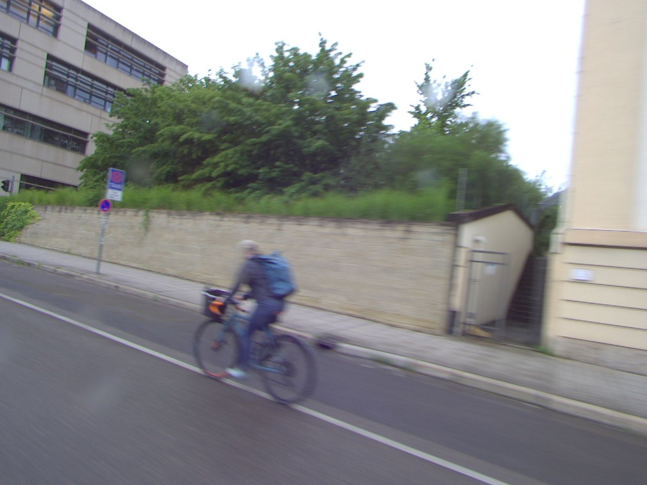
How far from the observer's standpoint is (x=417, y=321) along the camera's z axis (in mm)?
9576

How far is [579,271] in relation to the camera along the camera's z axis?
8.45 metres

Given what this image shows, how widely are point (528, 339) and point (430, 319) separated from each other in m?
3.25

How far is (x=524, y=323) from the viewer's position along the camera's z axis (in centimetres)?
1412

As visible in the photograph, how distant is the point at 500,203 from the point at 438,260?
5.08 metres

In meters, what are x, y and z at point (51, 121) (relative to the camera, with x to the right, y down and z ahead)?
(-20.06, -8.62, 30.10)

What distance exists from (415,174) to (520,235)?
254 inches

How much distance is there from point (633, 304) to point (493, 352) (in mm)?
2942

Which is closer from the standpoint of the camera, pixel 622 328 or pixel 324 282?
pixel 622 328

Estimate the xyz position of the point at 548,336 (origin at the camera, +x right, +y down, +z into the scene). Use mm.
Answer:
(5017, 2013, 8767)

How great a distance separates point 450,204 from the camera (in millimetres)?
10853

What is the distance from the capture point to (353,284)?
34.7 ft

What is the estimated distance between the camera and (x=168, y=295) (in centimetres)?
1025

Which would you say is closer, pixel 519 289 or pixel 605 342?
pixel 605 342

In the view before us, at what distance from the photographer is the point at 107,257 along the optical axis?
16426mm

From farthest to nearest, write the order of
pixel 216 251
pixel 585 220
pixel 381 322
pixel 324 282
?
1. pixel 216 251
2. pixel 324 282
3. pixel 381 322
4. pixel 585 220

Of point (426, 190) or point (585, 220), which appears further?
point (426, 190)

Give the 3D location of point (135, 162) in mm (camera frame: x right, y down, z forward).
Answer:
(-9697, -3991, 20916)

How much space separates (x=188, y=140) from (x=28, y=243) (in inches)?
385

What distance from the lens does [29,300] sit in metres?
7.57

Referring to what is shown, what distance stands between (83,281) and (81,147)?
30121 mm

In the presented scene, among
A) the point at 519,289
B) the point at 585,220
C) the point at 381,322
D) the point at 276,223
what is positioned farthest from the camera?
the point at 519,289

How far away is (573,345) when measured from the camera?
8297 mm
